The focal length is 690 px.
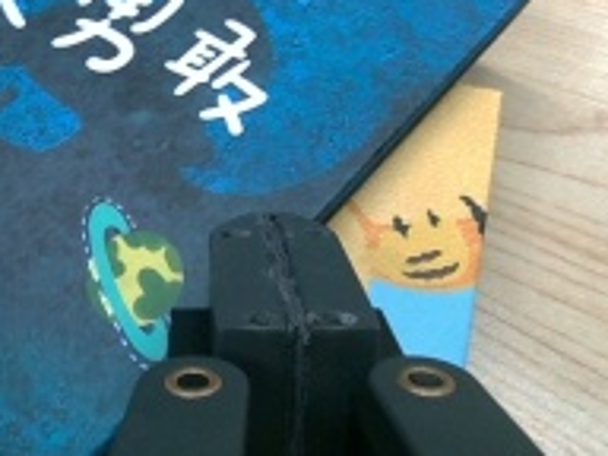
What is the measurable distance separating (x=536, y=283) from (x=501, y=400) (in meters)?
0.025

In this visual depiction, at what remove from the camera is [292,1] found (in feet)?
0.452

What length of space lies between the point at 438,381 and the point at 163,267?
3.9 centimetres

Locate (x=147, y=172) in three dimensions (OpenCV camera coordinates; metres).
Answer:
(-0.028, -0.010, 0.118)

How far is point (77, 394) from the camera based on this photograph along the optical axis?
9.0cm

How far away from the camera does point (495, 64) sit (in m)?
0.167

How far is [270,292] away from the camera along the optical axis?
3.18 inches

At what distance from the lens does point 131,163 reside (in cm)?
11.9

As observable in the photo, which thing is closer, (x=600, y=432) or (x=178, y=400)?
(x=178, y=400)

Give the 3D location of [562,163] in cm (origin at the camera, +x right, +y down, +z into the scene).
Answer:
(5.4, -1.4, 15.4)

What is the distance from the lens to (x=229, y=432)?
0.063m

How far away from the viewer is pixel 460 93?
0.445ft

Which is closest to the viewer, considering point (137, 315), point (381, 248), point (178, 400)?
point (178, 400)

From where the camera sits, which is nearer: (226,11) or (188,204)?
(188,204)

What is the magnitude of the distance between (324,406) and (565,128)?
106mm

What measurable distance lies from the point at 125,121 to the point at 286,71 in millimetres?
31

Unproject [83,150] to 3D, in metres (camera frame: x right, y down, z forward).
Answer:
(-0.040, -0.014, 0.120)

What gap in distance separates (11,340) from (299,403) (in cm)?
5.3

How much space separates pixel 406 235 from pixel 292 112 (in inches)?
1.17

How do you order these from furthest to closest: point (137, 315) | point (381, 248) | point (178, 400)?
point (381, 248) → point (137, 315) → point (178, 400)

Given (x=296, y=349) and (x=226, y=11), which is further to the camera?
(x=226, y=11)

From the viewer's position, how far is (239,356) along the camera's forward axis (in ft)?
0.246

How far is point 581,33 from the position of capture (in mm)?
172
